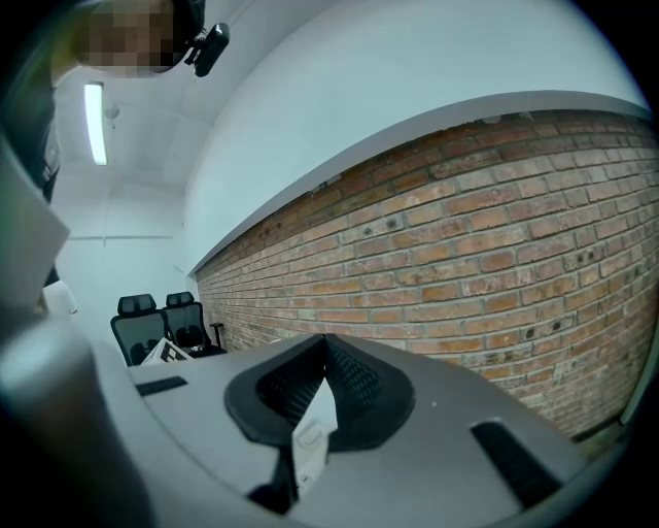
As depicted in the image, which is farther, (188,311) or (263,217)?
(188,311)

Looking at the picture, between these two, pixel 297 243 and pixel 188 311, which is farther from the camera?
pixel 188 311

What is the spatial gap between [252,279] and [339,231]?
0.71 m

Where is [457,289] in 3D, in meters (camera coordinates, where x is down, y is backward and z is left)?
(0.083, -0.368, -0.369)

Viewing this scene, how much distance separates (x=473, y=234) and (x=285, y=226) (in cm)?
75.3

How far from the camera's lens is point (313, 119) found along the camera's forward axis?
1.480 ft

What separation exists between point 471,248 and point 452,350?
314 mm

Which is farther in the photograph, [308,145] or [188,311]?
[188,311]

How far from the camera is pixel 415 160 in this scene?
16.08 inches

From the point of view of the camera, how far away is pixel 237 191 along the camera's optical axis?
783 millimetres

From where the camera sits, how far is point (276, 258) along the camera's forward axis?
0.81 meters

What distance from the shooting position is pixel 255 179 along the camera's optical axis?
66.1 centimetres

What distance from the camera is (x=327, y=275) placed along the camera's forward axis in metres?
0.62

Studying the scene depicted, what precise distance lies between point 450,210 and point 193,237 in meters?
2.41

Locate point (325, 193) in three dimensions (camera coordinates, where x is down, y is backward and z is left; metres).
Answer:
(-0.275, -0.608, 0.012)

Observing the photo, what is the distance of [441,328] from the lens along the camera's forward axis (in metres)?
0.39

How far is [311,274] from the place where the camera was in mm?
673

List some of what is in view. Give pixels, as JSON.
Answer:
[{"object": "ceiling strip light", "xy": [95, 124]}]
